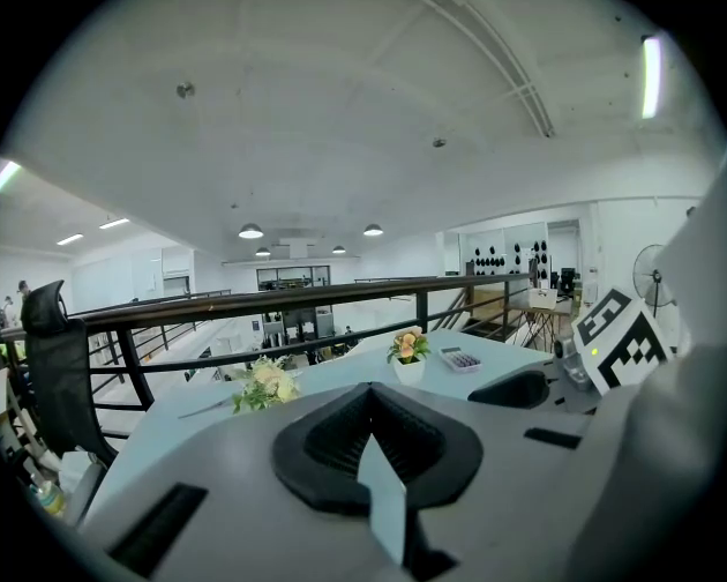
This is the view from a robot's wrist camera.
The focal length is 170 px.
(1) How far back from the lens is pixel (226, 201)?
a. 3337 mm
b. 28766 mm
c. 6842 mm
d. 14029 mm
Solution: a
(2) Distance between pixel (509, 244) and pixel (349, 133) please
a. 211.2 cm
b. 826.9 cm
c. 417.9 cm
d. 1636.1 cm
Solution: c
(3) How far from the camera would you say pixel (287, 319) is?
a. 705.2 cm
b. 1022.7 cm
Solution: a
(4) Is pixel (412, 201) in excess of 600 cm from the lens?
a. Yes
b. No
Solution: b
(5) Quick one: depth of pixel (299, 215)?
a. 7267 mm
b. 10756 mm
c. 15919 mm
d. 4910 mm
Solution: d
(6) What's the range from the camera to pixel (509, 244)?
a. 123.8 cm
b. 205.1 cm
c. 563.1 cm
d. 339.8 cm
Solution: d
